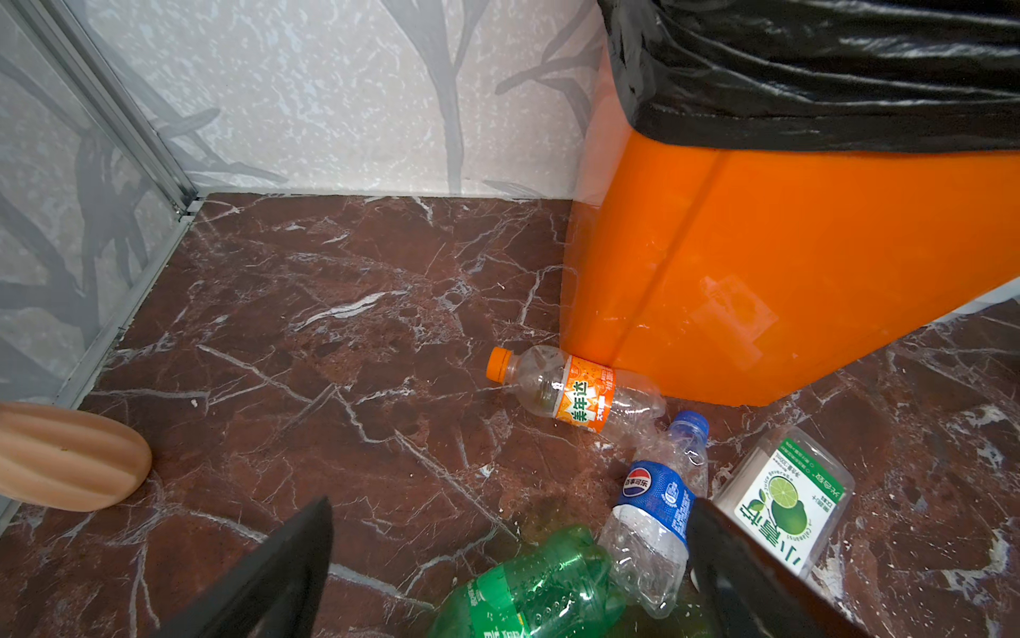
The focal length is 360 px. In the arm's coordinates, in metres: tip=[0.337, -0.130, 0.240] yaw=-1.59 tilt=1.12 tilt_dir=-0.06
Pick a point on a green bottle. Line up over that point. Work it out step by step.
Green bottle: at (529, 591)
Going straight down, the gripper lands at: (481, 576)
Offset right in the picture ≈ 0.031 m
Offset up in the picture ≈ -0.009 m
Picture right, in the arm's axes = (cos(yaw), sin(yaw)) = (cos(-1.59), sin(-1.59)) = (-0.019, -1.000)
Picture up, in the arm's axes = (-sin(yaw), cos(yaw)) = (1.000, -0.019)
Move = offset right × picture right + offset up × picture up = 0.031 × (-0.019, -1.000) + (-0.009) × (1.000, -0.019) = (-0.010, -0.031) m
Goal = tip + move = (0.337, -0.130) + (-0.010, -0.031) = (0.327, -0.161) m
Length of the move = √((-0.010)² + (-0.031)²) = 0.033 m
Lined up to begin with (within 0.02 m)? 0.033 ≥ 0.02, so no
